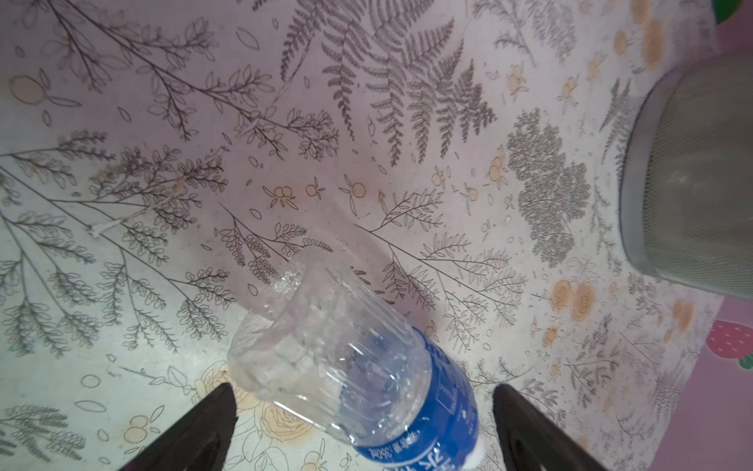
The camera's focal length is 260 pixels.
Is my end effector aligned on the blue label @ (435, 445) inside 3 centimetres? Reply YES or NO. NO
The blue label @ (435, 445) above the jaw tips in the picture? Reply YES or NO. NO
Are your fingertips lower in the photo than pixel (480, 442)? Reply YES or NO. NO
